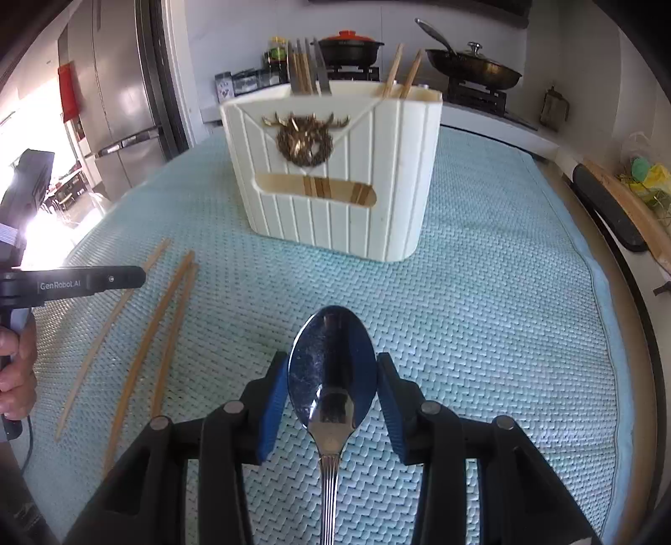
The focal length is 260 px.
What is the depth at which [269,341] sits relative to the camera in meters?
0.162

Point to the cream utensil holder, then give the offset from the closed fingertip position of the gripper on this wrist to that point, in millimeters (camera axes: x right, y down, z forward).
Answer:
[335, 167], offset (2, -114, 20)

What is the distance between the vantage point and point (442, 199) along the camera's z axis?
0.264 m

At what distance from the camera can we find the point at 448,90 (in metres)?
0.569

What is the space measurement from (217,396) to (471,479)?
0.157 m

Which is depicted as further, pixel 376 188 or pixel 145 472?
pixel 376 188

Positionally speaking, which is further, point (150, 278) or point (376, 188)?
point (150, 278)

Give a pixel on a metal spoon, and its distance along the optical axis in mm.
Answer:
(331, 369), 107 mm

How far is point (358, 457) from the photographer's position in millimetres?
114

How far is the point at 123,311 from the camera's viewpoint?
0.181 m

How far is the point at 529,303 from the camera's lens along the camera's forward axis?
16.9cm

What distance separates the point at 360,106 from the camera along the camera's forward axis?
0.113 metres

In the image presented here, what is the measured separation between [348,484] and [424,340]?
0.325 ft

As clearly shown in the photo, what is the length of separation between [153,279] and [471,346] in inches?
10.74

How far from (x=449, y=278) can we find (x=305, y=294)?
0.112 m

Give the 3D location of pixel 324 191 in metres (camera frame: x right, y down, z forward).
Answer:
(-0.005, -0.068, 0.168)

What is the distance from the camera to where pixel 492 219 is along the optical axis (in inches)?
9.46

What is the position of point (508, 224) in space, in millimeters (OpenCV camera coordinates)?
(199, -74, 234)

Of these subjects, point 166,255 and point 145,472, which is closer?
point 145,472
